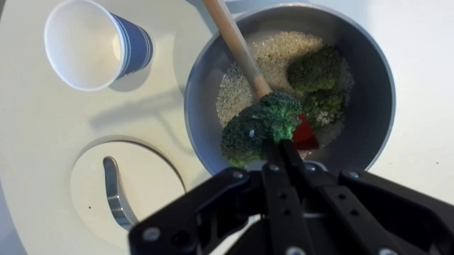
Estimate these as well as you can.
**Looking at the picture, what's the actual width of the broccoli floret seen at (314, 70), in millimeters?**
65 millimeters

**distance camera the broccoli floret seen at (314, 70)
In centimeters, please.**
31.0 centimeters

